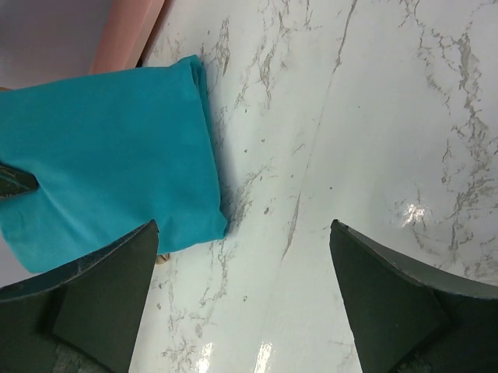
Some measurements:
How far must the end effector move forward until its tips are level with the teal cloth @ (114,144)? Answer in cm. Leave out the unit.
13.3
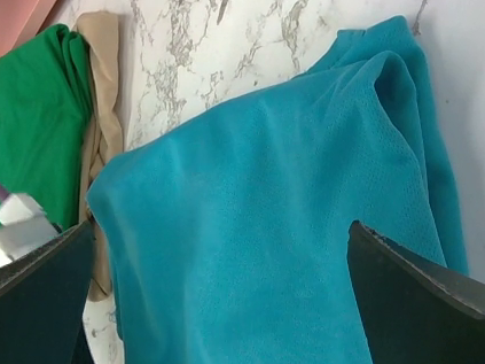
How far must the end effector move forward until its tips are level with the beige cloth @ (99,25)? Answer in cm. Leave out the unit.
24.3
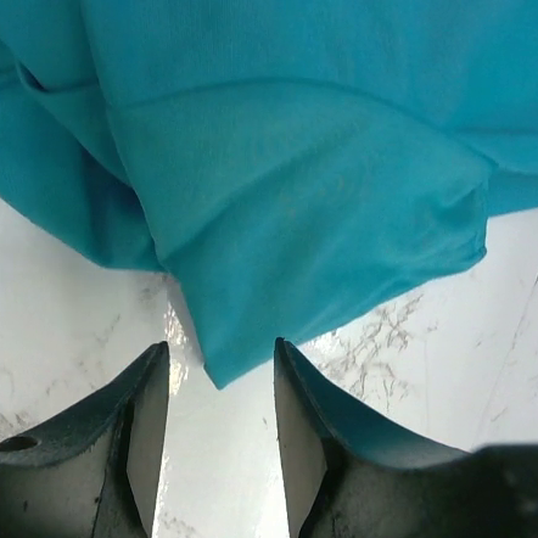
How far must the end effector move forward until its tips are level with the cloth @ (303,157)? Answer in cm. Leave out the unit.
5.2
